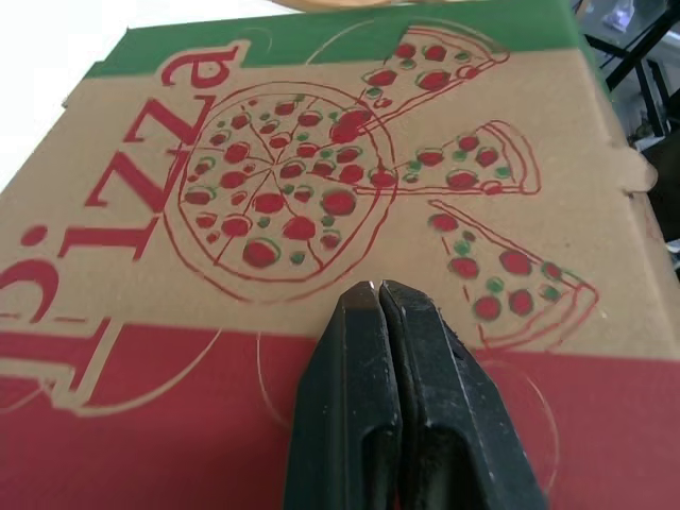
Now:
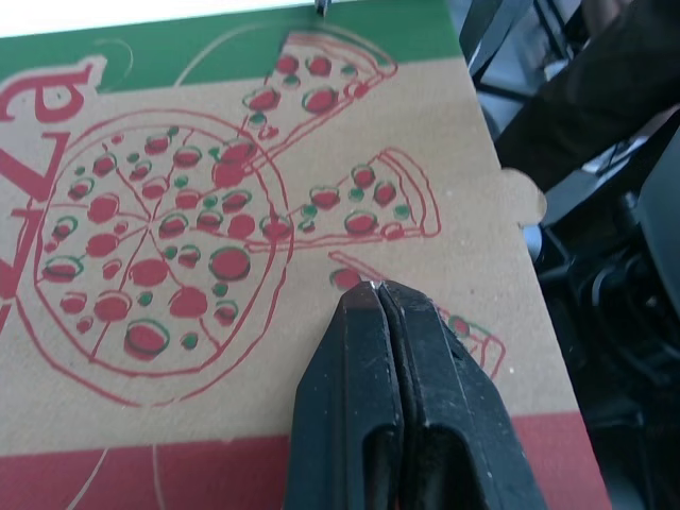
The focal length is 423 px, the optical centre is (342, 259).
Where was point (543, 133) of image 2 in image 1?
hidden
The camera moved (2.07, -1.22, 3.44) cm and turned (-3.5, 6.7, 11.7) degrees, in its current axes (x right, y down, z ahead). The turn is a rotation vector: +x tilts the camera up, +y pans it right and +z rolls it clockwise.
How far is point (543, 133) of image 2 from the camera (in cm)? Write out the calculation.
In image 1: hidden, so can't triangulate
Estimated depth ≈ 85.6 cm
